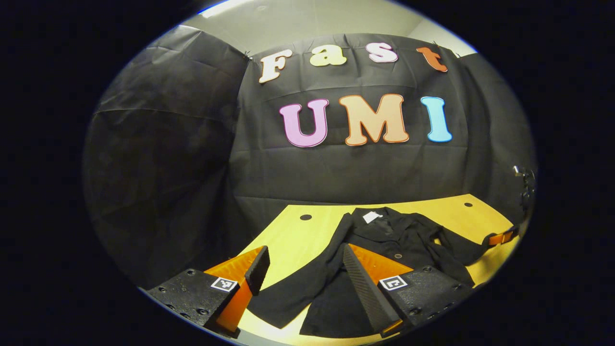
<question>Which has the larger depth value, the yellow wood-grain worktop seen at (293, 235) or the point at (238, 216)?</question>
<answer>The point at (238, 216) lies farther out.</answer>
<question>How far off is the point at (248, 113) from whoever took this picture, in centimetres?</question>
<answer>Maybe 87.5 centimeters.</answer>
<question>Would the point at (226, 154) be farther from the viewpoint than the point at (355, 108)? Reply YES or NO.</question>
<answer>YES.</answer>
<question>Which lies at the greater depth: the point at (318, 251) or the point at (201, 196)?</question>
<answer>The farther one is the point at (201, 196).</answer>
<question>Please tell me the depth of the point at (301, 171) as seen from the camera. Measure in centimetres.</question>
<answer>Around 82.5 centimeters.</answer>
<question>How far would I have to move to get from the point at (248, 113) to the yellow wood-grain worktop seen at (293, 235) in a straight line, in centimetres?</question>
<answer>That's roughly 86.8 centimeters.</answer>
